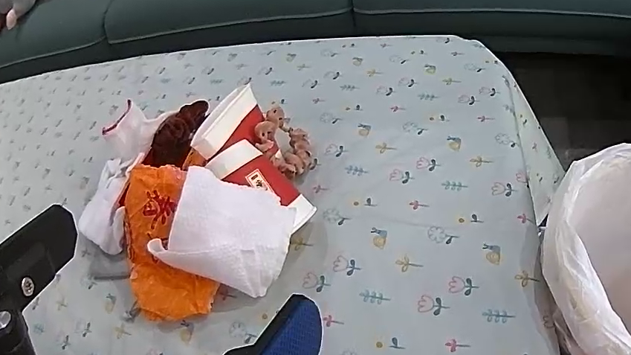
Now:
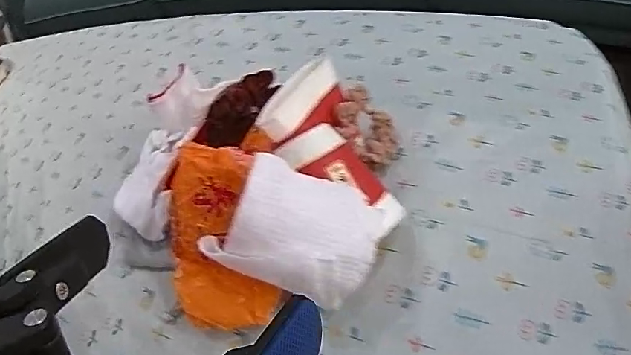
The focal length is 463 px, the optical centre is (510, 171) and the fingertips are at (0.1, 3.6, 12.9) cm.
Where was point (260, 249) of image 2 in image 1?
[195, 245]
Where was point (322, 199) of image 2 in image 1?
[244, 202]
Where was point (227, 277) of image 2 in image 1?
[174, 275]
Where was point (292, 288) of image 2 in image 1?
[225, 279]
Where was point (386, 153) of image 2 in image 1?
[301, 164]
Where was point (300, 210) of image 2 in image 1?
[226, 212]
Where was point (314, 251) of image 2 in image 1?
[238, 244]
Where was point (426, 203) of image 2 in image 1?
[337, 203]
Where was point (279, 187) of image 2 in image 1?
[208, 193]
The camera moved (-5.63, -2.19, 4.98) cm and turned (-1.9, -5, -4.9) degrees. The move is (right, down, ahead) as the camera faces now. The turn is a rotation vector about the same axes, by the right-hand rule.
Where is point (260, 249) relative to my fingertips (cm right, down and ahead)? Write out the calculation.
Same point in image 1: (195, 245)
Lens distortion: large, but it has little effect on this depth
With the camera's turn undone = (195, 245) rotated by (1.9, 5, 4.9) degrees = (248, 202)
Shift in y = 202 - 249 = -47 px
Pixels from centre = 202 - 171 = 31 px
Depth = (focal length * move down - pixels from centre * move ahead) / shift = (463 * (-2.19) - 31 * 4.98) / (-47) = (-1013.97 - 154.38) / (-47) = -1168.35 / (-47) = 24.9 cm
Right of the camera: about -15.2 cm
Down from the camera: about 4.7 cm
From the fingertips = (right, down, depth) - fingertips = (-15.2, 4.7, 24.9) - (0.1, 3.6, 12.9) = (-15.3, 1.1, 12.0) cm
Would the fingertips close on that exact spot? no
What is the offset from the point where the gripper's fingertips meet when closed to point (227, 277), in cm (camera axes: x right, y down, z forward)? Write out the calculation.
Same point in image 1: (174, 275)
Lens distortion: large, but it has little effect on this depth
With the camera's turn undone = (174, 275) rotated by (1.9, 5, 4.9) degrees = (227, 228)
Shift in y = 228 - 277 = -49 px
Pixels from centre = 228 - 171 = 57 px
Depth = (focal length * move down - pixels from centre * move ahead) / shift = (463 * (-2.19) - 57 * 4.98) / (-49) = (-1013.97 - 283.86) / (-49) = -1297.83 / (-49) = 26.5 cm
Right of the camera: about -19.1 cm
Down from the camera: about 7.2 cm
From the fingertips = (right, down, depth) - fingertips = (-19.1, 7.2, 26.5) - (0.1, 3.6, 12.9) = (-19.2, 3.6, 13.6) cm
Would the fingertips close on that exact spot? no
